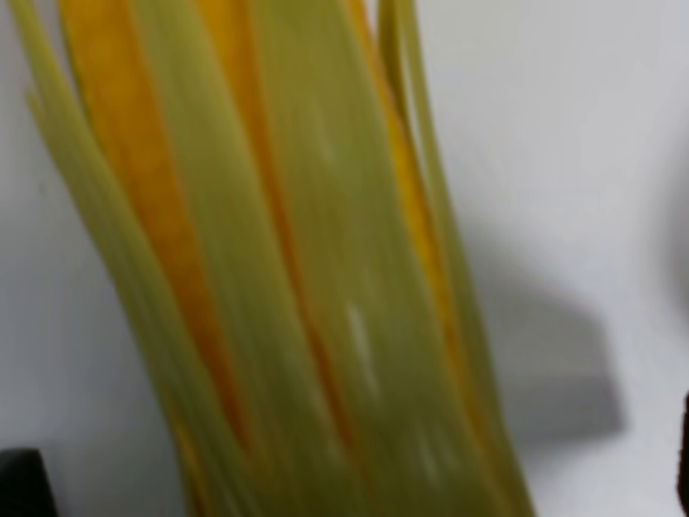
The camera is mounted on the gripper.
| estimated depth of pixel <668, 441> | 11.5cm |
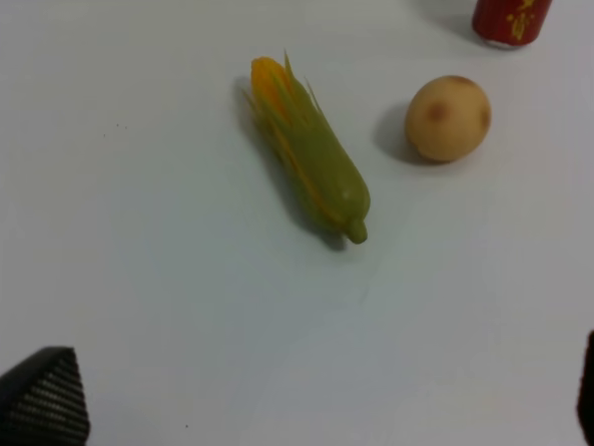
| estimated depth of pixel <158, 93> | 54.0cm |
